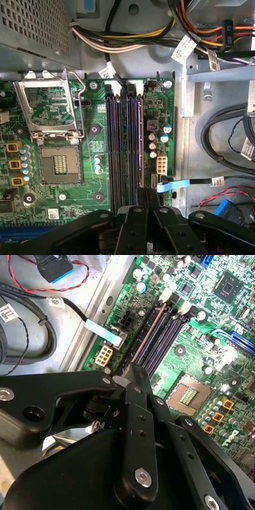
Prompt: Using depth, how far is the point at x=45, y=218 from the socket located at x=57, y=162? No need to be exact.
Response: That's roughly 3 inches.

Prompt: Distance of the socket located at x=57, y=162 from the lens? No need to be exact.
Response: Approximately 9 inches.

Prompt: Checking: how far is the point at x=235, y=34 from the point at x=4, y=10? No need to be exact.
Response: My estimate is 7 inches.

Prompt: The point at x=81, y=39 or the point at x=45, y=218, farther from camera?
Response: It's the point at x=45, y=218.

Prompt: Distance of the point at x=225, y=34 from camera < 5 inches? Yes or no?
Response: No

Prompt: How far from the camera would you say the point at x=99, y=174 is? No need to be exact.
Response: It's about 9 inches away.

